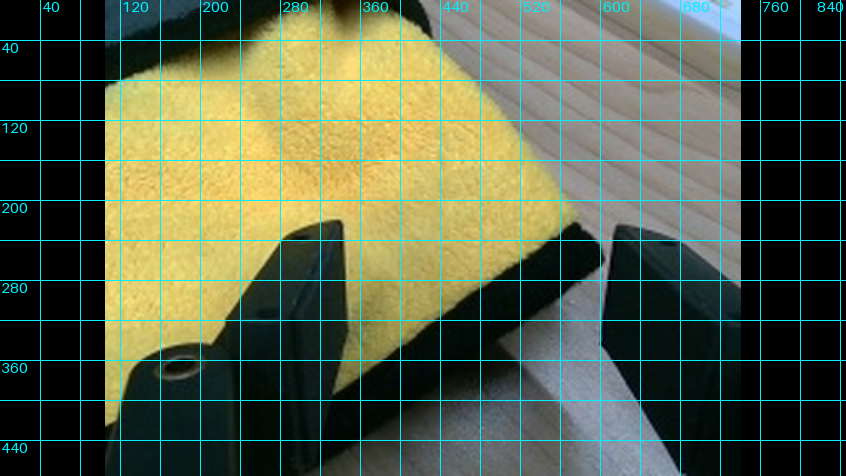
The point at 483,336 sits 9.9 cm from the camera.
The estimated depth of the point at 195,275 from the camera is 10.2 cm.
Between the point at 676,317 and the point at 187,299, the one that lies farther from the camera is the point at 187,299.
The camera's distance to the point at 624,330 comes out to 9.4 cm.
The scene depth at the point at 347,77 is 14.0 cm.
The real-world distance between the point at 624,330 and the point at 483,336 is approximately 2.4 cm.
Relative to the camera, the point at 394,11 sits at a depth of 14.5 cm.
